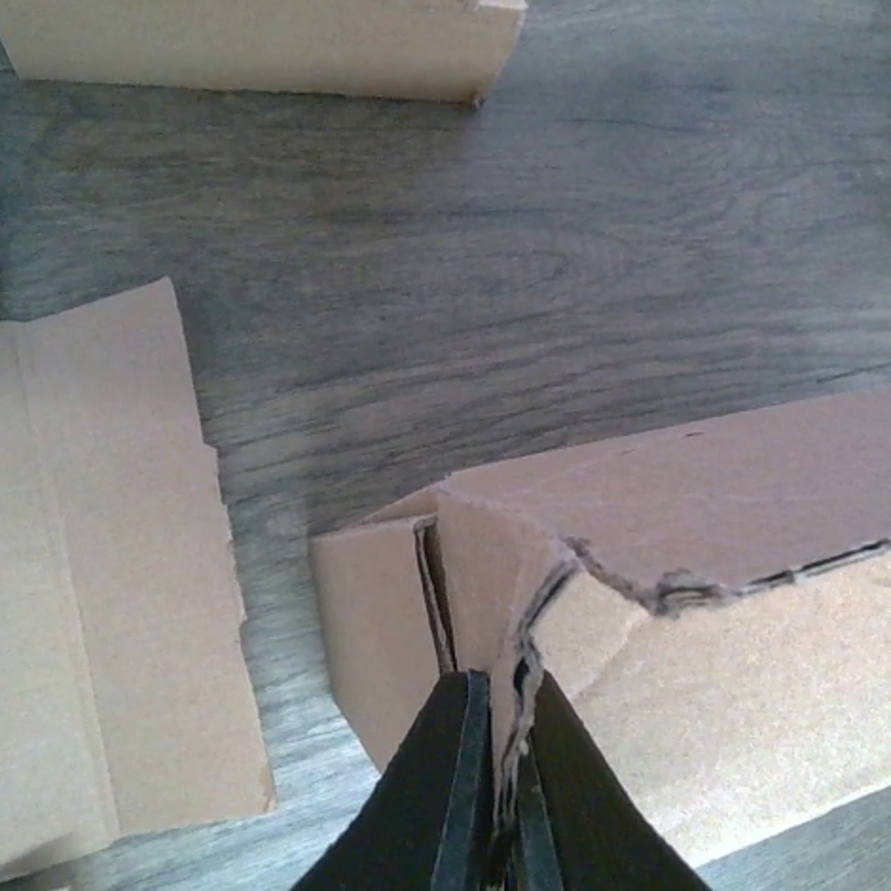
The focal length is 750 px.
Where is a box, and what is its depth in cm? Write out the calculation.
Pixel: (389, 38)
Endpoints: (4, 41), (514, 41)
Apparent size = 514 - 4 = 510 px
Physical size ≈ 18.0 cm
Distance = focal length * physical size / apparent size = 750 * 18.0 / 510 = 26.5 cm
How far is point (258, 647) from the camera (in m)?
0.267
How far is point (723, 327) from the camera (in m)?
0.352
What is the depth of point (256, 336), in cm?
28.3
